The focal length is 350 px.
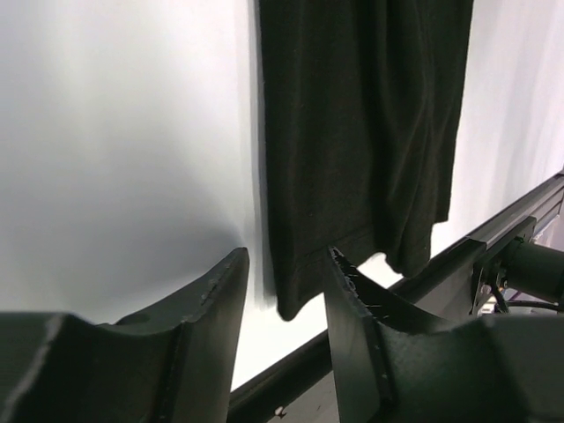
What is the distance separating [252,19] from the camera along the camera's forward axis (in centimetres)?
13.0

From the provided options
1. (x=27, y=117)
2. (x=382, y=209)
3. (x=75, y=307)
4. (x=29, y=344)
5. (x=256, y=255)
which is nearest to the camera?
(x=29, y=344)

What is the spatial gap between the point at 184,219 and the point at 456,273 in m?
0.30

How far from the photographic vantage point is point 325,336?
22.4 centimetres

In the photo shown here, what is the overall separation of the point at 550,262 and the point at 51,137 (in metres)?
0.48

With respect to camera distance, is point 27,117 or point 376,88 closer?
point 27,117

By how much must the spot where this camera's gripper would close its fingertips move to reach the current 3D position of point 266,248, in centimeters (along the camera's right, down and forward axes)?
(-0.6, 0.0, 1.8)

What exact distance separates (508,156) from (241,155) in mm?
339

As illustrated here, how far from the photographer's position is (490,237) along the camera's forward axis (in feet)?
1.30

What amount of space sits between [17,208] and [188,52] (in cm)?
7.1

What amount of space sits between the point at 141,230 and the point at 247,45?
7.9cm

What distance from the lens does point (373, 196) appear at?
211 millimetres

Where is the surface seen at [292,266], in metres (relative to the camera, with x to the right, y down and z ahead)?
(0.004, 0.027, 0.174)

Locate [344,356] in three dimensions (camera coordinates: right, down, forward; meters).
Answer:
(0.017, 0.040, 0.095)

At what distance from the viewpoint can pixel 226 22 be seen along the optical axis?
12.3cm

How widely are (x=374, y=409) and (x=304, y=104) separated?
121 mm

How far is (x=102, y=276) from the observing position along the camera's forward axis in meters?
0.12

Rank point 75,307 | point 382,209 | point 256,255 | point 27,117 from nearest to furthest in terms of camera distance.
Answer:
1. point 27,117
2. point 75,307
3. point 256,255
4. point 382,209

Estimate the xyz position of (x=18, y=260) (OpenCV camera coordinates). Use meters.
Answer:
(-0.077, 0.014, 0.101)

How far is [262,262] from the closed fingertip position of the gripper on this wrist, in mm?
22

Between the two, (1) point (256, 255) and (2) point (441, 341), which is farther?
(1) point (256, 255)

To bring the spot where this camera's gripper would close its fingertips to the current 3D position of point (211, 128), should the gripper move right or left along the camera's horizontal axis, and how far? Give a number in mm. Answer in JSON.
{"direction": "left", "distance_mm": 25}

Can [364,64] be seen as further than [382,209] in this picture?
No

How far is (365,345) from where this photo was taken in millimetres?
71

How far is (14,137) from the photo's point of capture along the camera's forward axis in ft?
0.31

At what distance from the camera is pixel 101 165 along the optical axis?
0.11 m

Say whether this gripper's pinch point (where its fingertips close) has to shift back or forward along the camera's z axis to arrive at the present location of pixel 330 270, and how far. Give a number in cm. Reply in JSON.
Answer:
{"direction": "back", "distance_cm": 2.7}
